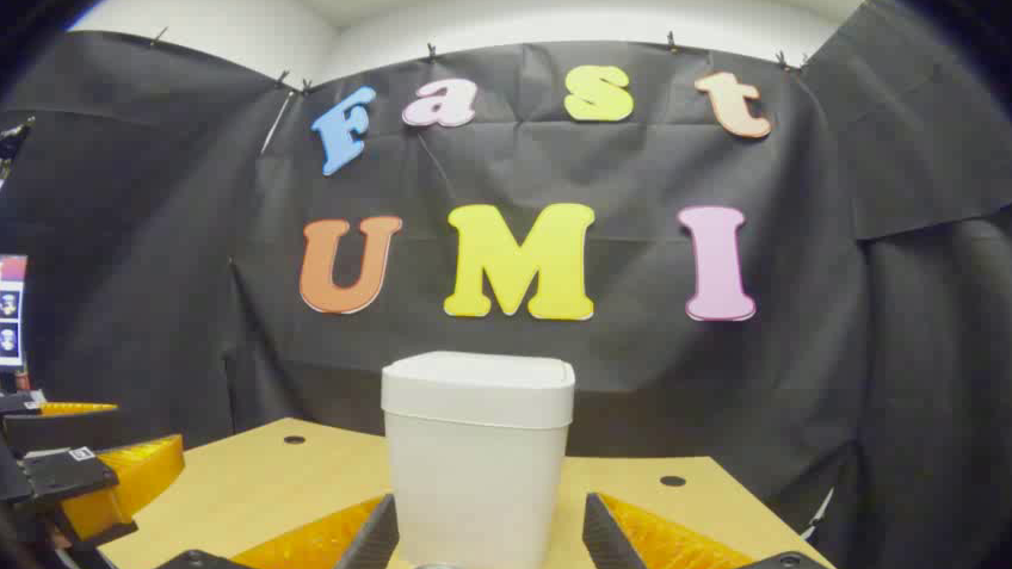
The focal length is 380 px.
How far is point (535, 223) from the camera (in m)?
0.880
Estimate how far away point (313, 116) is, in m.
1.031
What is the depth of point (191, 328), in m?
0.856
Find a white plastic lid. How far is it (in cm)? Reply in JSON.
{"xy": [443, 385], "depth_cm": 35.7}
